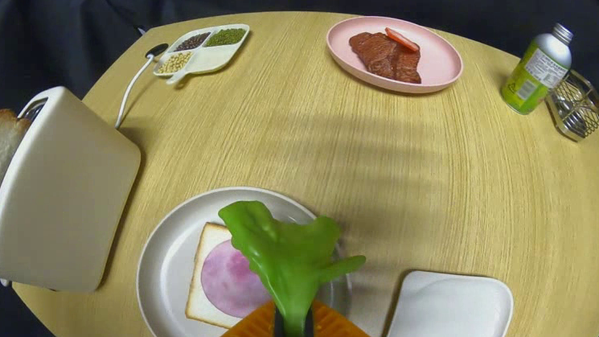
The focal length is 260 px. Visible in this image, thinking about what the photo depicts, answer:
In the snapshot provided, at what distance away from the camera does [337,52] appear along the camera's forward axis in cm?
36.4

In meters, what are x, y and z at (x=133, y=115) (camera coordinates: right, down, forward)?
(-0.268, -0.107, 0.363)

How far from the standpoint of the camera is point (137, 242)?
255 mm

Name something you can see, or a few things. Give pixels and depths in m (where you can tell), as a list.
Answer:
- wire basket (572,107)
- cream toaster (59,194)
- round wooden table (416,170): 0.266 m
- round white plate (164,265): 0.226 m
- green bottle (536,71)
- pink plate (441,68): 0.337 m

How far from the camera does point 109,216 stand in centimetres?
24.7

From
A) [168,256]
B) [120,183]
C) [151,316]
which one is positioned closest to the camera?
[151,316]

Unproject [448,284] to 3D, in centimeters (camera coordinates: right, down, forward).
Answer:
(14.2, 12.0, 19.7)

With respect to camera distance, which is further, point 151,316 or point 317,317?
point 151,316

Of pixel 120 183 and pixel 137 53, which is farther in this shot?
pixel 137 53

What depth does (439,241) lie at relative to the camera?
0.225m

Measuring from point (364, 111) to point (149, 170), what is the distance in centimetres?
28.4

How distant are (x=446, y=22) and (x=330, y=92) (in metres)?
0.413

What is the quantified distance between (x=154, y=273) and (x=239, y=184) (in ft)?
0.466

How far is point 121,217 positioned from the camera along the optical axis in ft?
0.896

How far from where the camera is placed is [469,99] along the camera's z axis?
1.032 ft

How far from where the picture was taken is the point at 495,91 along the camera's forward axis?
0.322 metres

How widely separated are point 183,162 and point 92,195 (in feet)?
0.396

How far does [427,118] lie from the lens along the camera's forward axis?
11.83 inches
